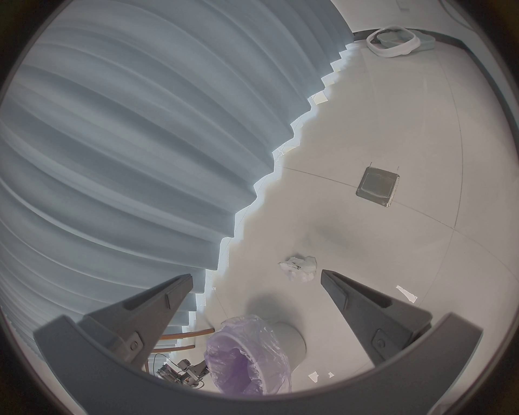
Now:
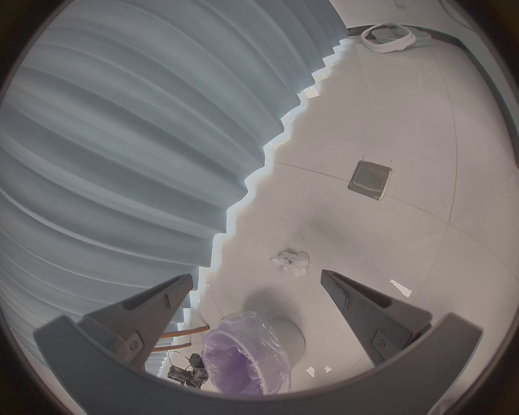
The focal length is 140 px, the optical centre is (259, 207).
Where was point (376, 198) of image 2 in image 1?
[383, 205]
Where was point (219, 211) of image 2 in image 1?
[227, 215]
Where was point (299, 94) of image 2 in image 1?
[309, 99]
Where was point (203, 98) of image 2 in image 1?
[213, 104]
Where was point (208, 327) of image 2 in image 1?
[213, 330]
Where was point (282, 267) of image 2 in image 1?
[290, 272]
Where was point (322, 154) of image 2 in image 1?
[331, 160]
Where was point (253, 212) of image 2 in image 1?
[262, 217]
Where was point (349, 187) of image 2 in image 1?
[357, 193]
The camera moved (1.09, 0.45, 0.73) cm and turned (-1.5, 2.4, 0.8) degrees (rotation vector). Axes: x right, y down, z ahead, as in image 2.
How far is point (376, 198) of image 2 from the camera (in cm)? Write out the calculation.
In image 1: (383, 205)
Lens distortion: too large to triangulate
Depth by eye ≈ 33.5 cm
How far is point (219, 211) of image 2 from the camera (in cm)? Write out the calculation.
In image 1: (227, 215)
Lens distortion: small
Without the rotation = (227, 215) rotated by (1.5, -2.4, -0.8) degrees = (221, 212)
Parallax in x = 221 - 219 = 2 px, too small to triangulate
Depth by eye ≈ 71.3 cm
